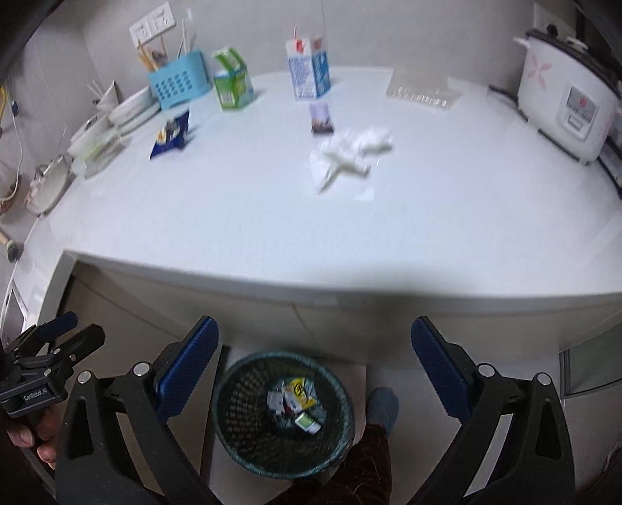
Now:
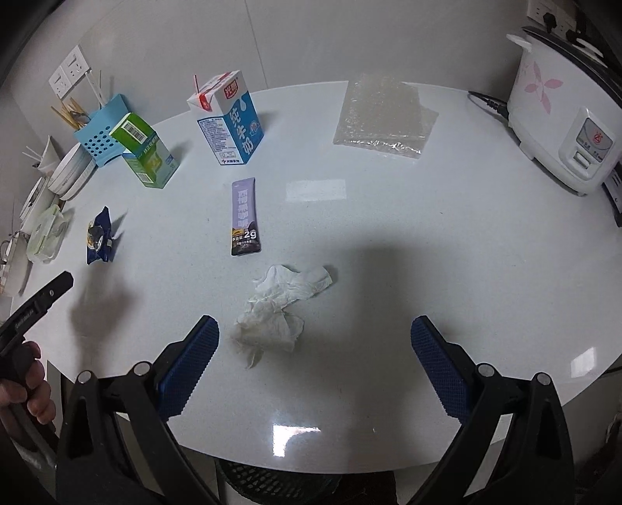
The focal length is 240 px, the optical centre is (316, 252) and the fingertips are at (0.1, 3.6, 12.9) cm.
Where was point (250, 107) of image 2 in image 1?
[325, 62]
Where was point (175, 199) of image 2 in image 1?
[253, 116]
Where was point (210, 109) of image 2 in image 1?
[302, 51]
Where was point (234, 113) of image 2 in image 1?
[316, 60]
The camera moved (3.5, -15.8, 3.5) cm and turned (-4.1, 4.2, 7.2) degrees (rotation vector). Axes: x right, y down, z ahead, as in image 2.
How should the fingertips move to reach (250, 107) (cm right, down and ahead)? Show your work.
Match in image 1: (325, 62)
Lens distortion: too large to triangulate
Depth ≈ 25.3 cm
Right of the camera ≈ -8.3 cm
Down from the camera ≈ -18.3 cm
From the fingertips = (right, down, depth) - fingertips = (-8.3, -18.3, 25.3) - (0.1, 3.6, 12.9) = (-8.4, -21.9, 12.4) cm
If I closed now, would that point be between the fingertips? no
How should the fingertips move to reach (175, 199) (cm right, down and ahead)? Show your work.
Match in image 1: (253, 116)
Lens distortion: too large to triangulate
Depth ≈ 26.9 cm
Right of the camera ≈ -18.5 cm
Down from the camera ≈ -7.0 cm
From the fingertips = (right, down, depth) - fingertips = (-18.5, -7.0, 26.9) - (0.1, 3.6, 12.9) = (-18.6, -10.6, 14.0) cm
If I closed now, would that point be between the fingertips? no
